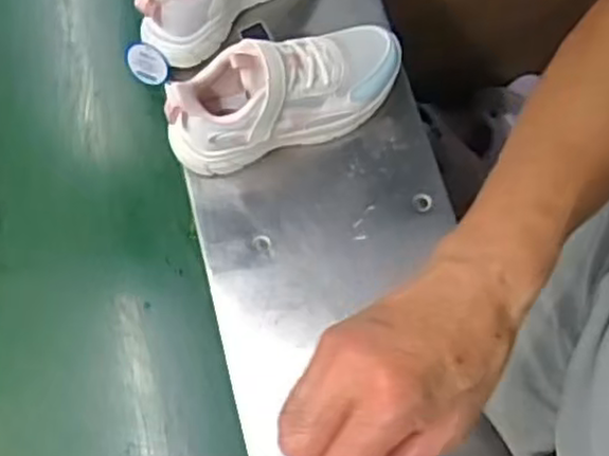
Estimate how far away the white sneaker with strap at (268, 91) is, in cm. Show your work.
Endpoints: (167, 131), (402, 54)
Physical size ≈ 22.8 cm
Size in the image = √((402 - 167)² + (131 - 54)²) = 247 px
Focal length ≈ 740 px
Depth = focal length × physical size / size in the image = 740 × 22.8 / 247 = 68.3 cm
